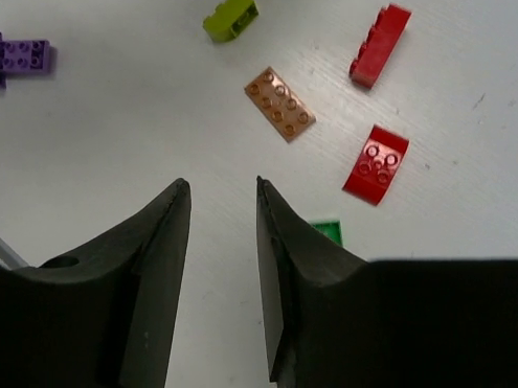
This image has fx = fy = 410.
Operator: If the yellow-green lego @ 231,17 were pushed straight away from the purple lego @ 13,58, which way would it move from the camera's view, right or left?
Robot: Right
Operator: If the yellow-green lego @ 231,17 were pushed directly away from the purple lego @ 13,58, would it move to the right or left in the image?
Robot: Right
